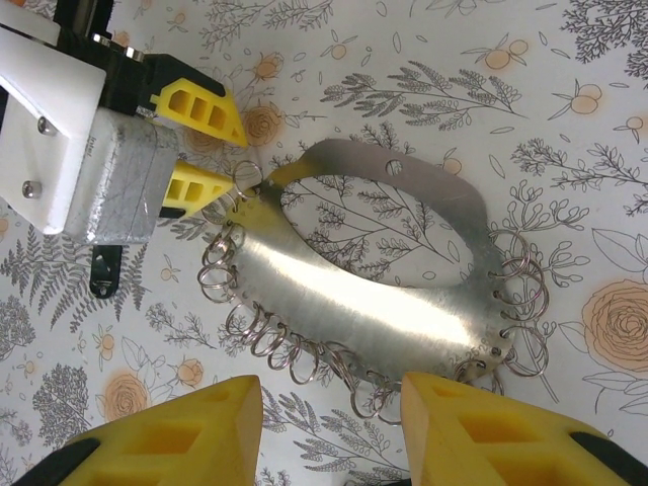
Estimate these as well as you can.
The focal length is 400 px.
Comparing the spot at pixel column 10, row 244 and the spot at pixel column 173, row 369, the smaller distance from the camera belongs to the spot at pixel column 173, row 369.
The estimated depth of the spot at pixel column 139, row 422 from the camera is 6.9 centimetres.
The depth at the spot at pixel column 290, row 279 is 23.0 centimetres.
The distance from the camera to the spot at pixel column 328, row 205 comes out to 22.7 centimetres.
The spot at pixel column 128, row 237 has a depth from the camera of 12.9 centimetres.
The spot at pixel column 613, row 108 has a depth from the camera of 18.3 centimetres.
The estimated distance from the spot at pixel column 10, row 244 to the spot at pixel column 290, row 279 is 25.7 centimetres.
